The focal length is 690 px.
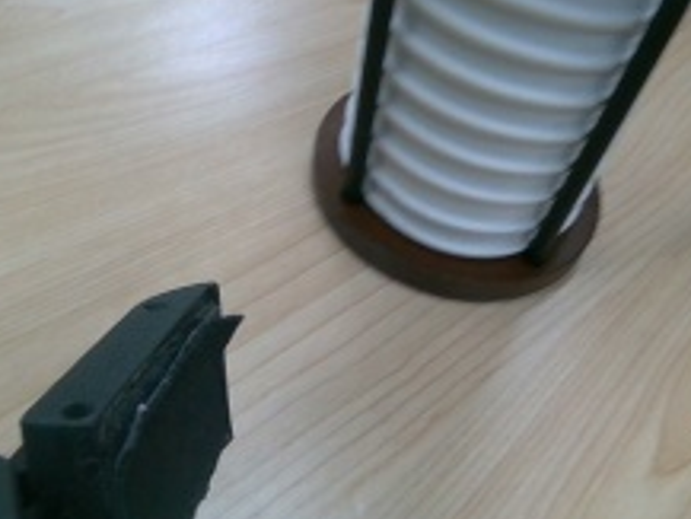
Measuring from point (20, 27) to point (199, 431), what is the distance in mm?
253

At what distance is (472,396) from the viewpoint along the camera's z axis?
0.680ft

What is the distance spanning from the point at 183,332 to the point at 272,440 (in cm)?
11.3

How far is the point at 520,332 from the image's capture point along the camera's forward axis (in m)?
0.225

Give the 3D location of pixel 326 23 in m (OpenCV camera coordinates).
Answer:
(-0.008, -0.106, 0.316)

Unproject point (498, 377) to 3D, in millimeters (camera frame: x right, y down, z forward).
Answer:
(48, 37, 213)

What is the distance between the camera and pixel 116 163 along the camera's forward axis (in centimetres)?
24.6

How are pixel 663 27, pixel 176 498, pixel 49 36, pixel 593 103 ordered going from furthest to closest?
pixel 49 36 → pixel 593 103 → pixel 663 27 → pixel 176 498

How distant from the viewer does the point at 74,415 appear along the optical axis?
67 mm

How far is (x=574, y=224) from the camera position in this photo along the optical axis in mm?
243

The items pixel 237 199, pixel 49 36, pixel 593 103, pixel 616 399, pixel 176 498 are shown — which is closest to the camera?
pixel 176 498

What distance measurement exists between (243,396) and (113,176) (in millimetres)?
95

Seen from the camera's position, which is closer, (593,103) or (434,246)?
(593,103)

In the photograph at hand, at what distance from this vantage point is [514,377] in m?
0.213

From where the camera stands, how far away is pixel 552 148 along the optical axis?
0.192 metres

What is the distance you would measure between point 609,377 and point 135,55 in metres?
0.217

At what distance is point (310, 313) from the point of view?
8.61 inches

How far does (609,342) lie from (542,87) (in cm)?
9.7

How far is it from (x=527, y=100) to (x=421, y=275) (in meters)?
0.070

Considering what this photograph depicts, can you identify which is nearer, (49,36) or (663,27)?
(663,27)

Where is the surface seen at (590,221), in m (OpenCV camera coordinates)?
(0.089, -0.014, 0.246)

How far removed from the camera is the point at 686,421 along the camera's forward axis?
21.2 cm

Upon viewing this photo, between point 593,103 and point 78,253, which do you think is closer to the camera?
point 593,103
